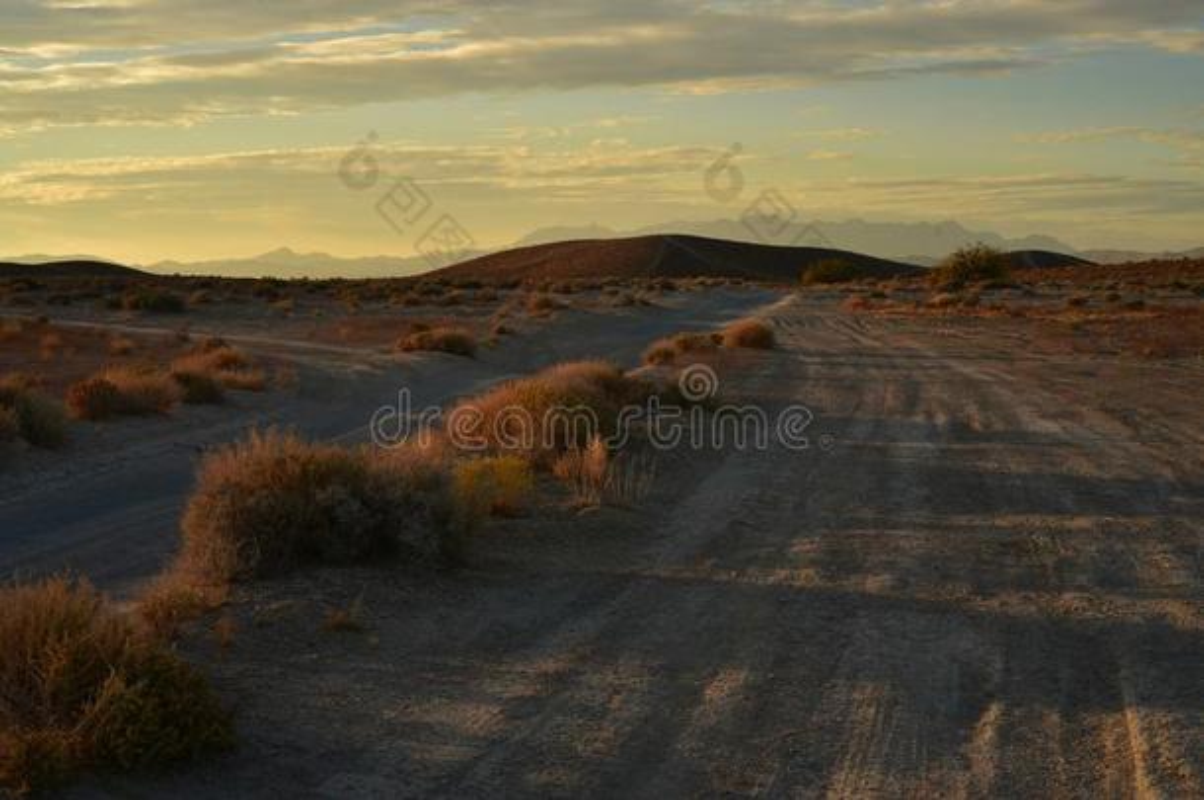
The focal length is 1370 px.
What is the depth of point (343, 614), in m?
8.59
